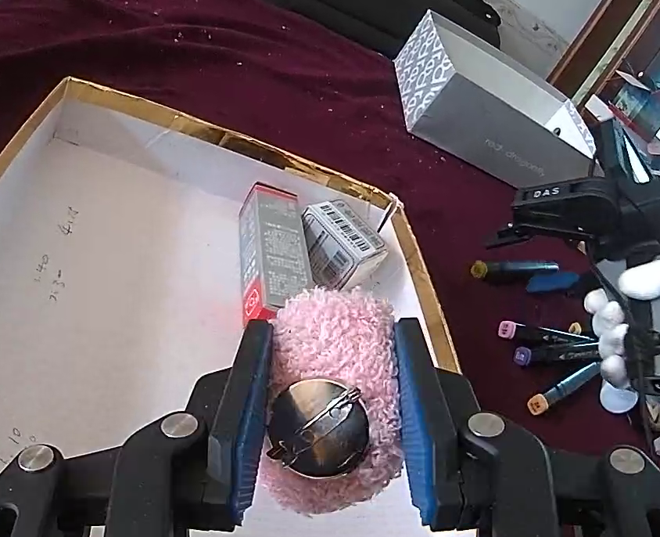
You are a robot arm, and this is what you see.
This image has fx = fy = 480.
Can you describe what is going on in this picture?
A gripper with blue-lined jaws holds a fuzzy pink object with a round metal pin back over a white box lid with gold edges, while markers and an open grey box lie on a dark red cloth nearby.
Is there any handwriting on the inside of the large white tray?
Yes, some numbers are handwritten on it.
Depth estimate for the markers at [553, 350], please.
About 339mm.
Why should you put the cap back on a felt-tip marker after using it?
Replacing the cap keeps the ink in the tip from drying out.
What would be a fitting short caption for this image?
Gripper holding a fuzzy pink pin
Report the depth value at the grey cardboard box at [490, 123].
About 512mm.
